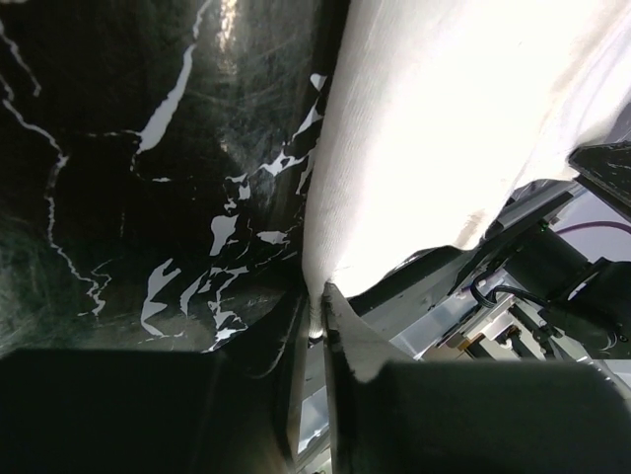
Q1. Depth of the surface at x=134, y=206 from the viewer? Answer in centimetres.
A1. 7.3 centimetres

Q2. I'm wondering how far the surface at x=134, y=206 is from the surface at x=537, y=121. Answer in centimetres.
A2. 16.9 centimetres

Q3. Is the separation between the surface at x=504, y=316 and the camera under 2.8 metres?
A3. yes

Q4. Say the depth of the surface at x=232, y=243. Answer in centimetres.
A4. 10.2 centimetres

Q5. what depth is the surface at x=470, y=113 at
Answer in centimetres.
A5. 13.0 centimetres

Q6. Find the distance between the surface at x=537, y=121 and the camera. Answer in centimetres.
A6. 16.8 centimetres

